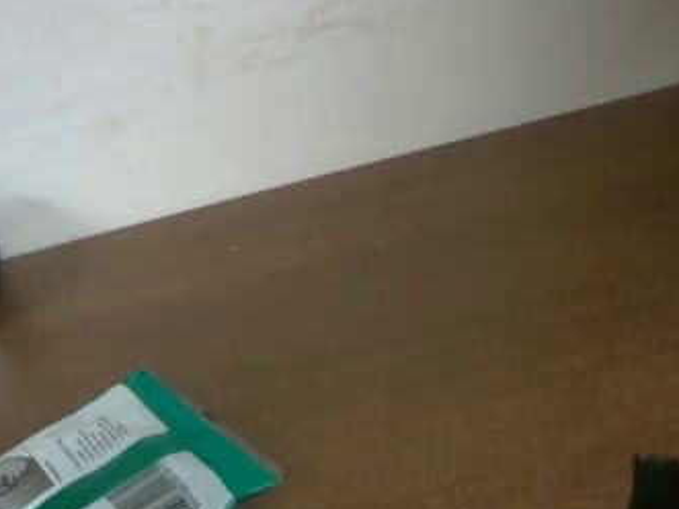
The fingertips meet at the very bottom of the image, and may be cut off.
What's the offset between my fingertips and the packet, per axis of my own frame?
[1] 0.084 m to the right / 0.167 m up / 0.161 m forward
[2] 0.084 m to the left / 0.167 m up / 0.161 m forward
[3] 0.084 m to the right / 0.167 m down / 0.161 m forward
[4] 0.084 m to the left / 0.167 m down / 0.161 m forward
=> 4
